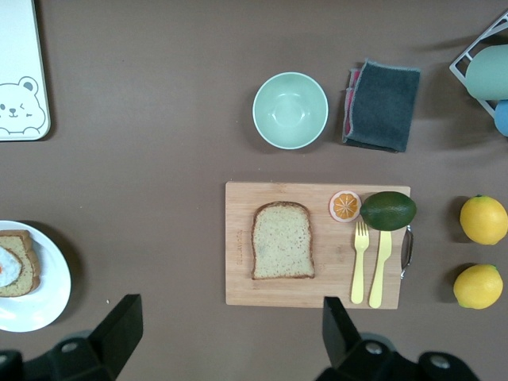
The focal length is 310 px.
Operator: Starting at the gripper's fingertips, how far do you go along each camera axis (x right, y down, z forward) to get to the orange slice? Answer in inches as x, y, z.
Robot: (6.7, -1.4, 15.1)
